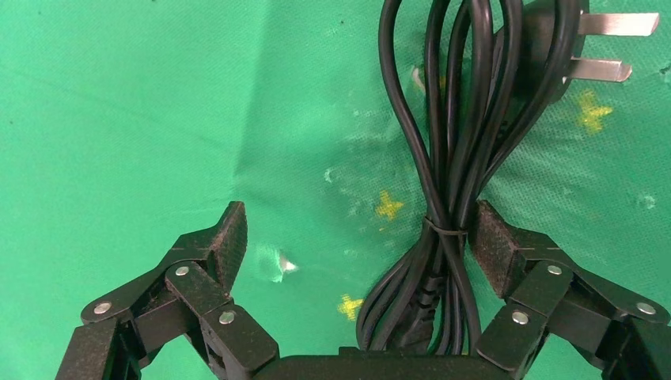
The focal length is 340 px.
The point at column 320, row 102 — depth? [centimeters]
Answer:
18.1 cm
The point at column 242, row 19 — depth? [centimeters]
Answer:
17.7 cm
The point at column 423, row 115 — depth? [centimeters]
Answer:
16.8 cm
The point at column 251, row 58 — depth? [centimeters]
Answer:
18.1 cm
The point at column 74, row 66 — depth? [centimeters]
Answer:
20.1 cm
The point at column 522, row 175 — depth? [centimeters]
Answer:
17.6 cm
